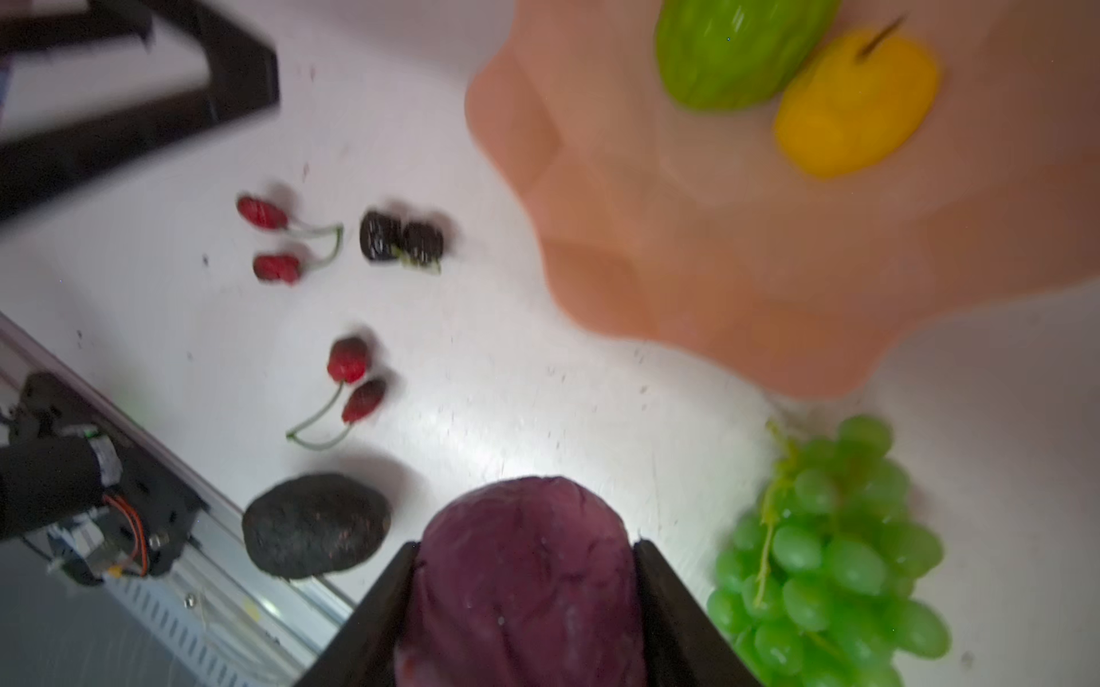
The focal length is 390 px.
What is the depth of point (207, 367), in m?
0.30
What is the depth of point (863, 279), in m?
0.17
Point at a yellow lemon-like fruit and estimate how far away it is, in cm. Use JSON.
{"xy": [857, 101], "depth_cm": 15.0}
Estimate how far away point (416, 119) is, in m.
0.25
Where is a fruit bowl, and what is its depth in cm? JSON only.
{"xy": [723, 256], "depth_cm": 19.7}
